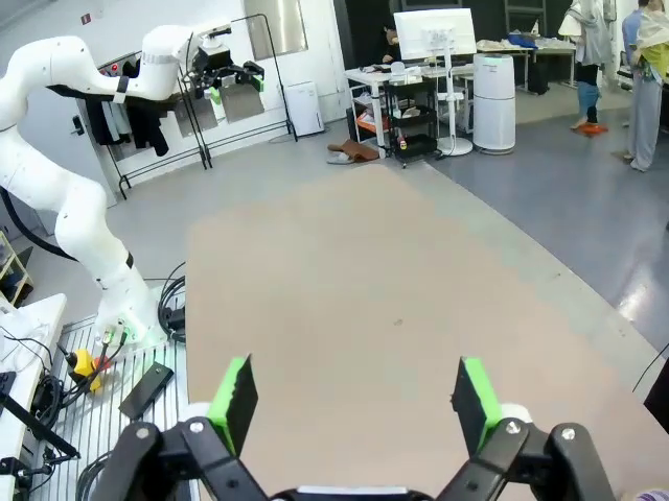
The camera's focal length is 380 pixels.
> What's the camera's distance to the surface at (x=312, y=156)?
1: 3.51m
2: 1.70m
1
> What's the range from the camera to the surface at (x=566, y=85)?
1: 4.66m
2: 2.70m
1
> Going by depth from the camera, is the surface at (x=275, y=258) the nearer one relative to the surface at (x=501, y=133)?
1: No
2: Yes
2
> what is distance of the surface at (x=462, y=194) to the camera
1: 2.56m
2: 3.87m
1
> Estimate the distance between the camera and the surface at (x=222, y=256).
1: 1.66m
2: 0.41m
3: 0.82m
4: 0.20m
3
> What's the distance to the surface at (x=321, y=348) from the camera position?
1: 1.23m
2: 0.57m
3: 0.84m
2
